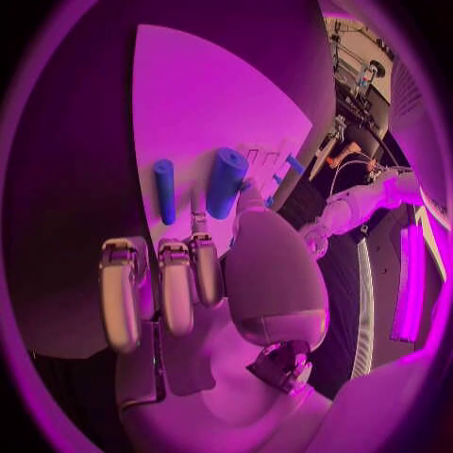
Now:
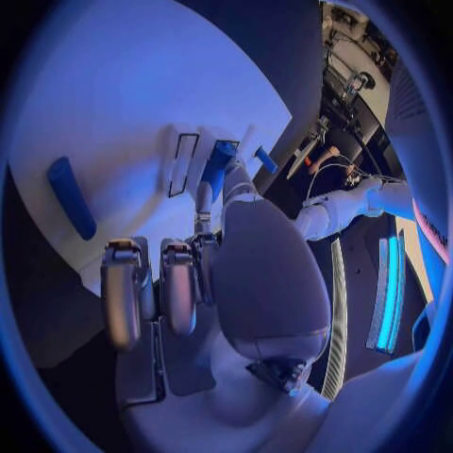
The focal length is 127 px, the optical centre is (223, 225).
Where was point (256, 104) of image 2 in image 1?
[287, 123]
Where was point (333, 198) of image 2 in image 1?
[354, 193]
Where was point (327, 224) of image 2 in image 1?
[350, 217]
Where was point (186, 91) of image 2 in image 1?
[251, 121]
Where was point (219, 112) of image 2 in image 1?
[266, 133]
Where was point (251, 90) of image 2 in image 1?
[284, 114]
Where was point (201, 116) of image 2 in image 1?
[257, 137]
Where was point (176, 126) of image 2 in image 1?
[244, 144]
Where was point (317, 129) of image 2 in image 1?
[335, 127]
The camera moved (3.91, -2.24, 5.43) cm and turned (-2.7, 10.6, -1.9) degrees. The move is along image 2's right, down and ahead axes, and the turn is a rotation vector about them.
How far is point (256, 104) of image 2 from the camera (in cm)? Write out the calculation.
Match in image 1: (287, 123)
Lens distortion: too large to triangulate
Estimated depth ≈ 12.6 cm
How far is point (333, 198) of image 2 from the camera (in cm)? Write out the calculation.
Match in image 1: (354, 193)
Lens distortion: too large to triangulate
Estimated depth ≈ 31.1 cm
